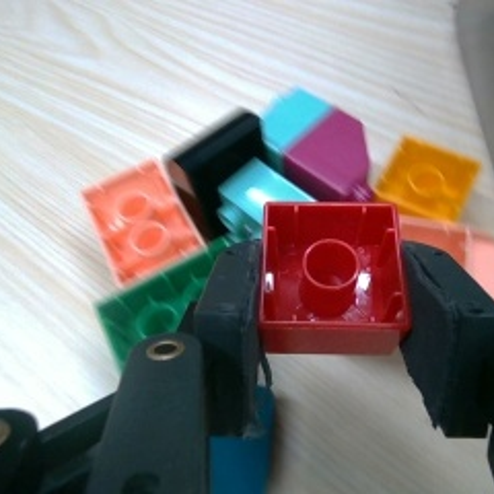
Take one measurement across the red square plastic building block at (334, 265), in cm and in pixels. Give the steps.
True size ≈ 3.4 cm
Edges: (334, 204), (334, 353)
Size in the image = 353 - 204 = 149 px
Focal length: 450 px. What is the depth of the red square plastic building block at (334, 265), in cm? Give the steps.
Depth = focal length · true size / size in the image = 450 · 3.4 / 149 = 10.3 cm
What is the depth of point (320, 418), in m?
0.145
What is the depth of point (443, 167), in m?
0.170
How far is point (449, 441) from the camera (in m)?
0.139
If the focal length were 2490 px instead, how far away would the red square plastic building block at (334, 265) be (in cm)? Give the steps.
Depth = focal length · true size / size in the image = 2490 · 3.4 / 149 = 56.8 cm
